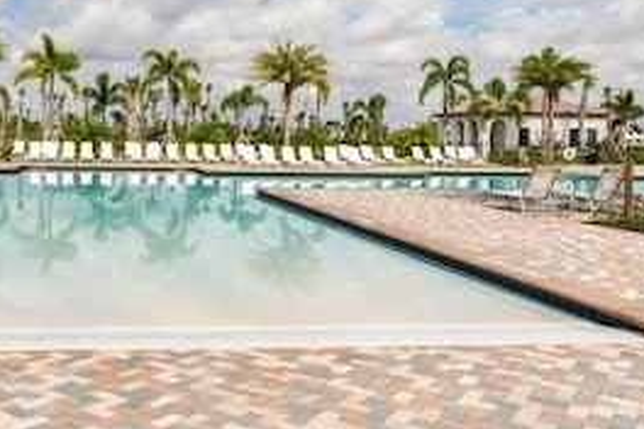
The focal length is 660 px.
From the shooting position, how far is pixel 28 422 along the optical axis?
11.2 ft

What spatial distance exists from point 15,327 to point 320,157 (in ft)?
86.7

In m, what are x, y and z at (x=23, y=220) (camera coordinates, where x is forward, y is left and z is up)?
(11.95, 5.80, -0.17)

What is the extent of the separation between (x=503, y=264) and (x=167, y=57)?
30.7 metres

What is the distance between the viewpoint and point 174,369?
4442mm

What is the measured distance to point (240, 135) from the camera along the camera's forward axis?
140 ft

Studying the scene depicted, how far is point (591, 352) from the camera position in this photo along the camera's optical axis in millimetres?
5663

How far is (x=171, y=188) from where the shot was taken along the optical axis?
1904 cm

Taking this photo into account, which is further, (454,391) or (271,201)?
(271,201)

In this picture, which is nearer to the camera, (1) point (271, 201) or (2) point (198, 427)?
(2) point (198, 427)

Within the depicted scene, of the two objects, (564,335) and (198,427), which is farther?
(564,335)

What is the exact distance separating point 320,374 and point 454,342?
1.48m

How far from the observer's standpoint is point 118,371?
4.27 metres

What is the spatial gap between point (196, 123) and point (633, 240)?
35181 millimetres

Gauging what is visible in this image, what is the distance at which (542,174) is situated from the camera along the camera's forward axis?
50.4 feet

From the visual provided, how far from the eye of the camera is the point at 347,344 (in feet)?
17.5

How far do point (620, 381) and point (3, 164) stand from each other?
928 inches

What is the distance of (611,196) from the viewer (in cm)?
1500

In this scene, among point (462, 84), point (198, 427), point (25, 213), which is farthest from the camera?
point (462, 84)

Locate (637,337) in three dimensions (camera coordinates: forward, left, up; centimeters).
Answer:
(621, -235, -91)

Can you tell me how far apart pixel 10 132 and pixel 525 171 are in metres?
39.4

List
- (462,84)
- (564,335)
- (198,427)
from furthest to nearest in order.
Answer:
(462,84), (564,335), (198,427)

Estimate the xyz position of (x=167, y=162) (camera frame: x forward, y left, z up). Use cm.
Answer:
(2714, 661, 220)
